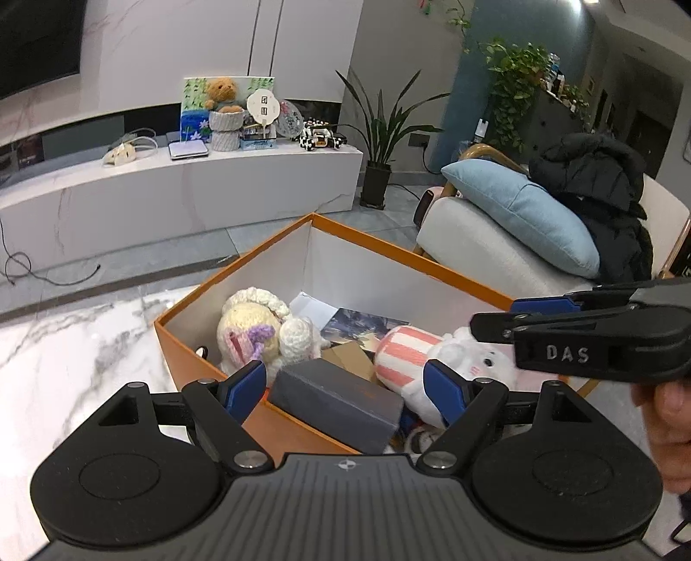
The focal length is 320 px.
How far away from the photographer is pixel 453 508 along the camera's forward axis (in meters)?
0.04

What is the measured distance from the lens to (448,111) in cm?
174.6

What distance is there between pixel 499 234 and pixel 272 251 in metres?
0.57

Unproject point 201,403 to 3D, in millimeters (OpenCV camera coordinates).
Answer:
(-43, 34, 84)

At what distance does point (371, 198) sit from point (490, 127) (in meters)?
1.11

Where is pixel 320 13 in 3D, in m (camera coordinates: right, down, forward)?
(-0.116, -1.216, 1.032)

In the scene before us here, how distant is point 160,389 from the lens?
0.880ft

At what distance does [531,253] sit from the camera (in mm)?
628

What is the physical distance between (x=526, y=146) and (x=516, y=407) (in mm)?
2488

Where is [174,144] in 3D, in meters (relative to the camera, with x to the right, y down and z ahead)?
(-0.696, -0.586, 1.078)

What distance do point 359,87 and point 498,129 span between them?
3.700 ft

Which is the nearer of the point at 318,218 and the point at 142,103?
the point at 318,218

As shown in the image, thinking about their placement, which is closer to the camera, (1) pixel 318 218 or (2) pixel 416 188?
(1) pixel 318 218

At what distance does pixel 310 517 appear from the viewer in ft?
0.15

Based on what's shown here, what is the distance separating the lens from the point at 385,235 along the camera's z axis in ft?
4.71

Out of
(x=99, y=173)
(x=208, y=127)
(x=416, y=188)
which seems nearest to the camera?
(x=99, y=173)

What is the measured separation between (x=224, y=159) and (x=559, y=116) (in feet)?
8.18

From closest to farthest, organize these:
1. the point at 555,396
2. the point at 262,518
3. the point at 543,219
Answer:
the point at 262,518 → the point at 555,396 → the point at 543,219

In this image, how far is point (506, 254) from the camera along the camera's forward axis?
64.8cm

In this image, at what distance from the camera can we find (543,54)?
1480mm

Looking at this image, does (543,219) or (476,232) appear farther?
(476,232)

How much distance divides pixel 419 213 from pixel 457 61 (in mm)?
1085

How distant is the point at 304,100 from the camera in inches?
51.57
